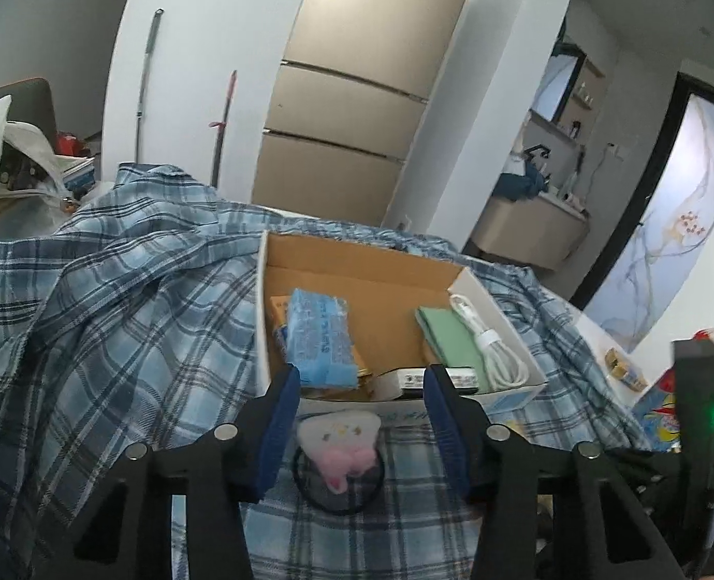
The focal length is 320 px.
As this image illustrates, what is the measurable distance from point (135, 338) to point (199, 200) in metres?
0.235

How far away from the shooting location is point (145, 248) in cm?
24.3

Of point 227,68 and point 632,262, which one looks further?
point 632,262

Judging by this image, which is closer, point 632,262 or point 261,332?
point 261,332

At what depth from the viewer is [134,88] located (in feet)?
3.350

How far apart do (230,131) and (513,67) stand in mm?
1324

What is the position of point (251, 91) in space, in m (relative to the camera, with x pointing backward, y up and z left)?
(-1.227, 0.928, 0.497)

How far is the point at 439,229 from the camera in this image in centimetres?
141.1

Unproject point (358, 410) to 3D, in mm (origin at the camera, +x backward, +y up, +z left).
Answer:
(-173, -69, -1)

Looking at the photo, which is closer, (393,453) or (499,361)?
(393,453)

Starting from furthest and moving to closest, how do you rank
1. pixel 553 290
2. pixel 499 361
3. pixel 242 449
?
pixel 553 290 > pixel 499 361 > pixel 242 449

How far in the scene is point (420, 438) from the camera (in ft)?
0.685

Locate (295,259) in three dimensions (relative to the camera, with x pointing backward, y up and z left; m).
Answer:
(-0.312, 0.031, 0.061)

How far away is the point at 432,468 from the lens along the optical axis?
0.625ft

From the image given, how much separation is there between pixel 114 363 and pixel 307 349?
0.461 ft

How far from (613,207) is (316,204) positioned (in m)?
1.814

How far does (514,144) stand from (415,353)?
1.344 m

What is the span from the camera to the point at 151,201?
29.2 centimetres

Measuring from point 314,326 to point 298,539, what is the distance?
0.129 meters

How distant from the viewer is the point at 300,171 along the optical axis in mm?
1052

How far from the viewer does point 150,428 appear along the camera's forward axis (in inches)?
5.47

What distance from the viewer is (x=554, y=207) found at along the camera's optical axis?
54.62 inches

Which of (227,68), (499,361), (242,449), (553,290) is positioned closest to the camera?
(242,449)
